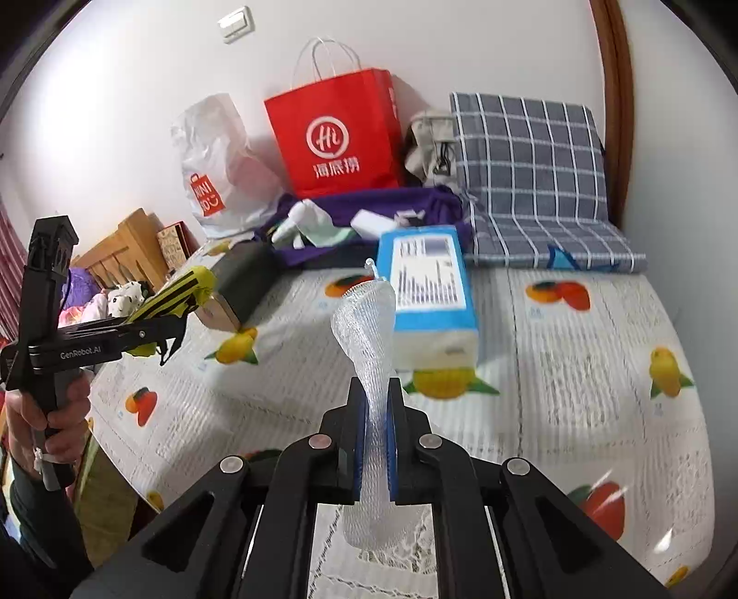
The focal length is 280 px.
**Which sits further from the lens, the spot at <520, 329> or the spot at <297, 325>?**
spot at <297, 325>

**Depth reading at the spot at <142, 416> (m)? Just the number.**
0.257

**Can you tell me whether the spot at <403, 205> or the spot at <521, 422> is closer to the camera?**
spot at <521, 422>

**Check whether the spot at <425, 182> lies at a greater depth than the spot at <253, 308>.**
Yes.

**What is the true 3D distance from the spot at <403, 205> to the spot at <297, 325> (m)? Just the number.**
0.308

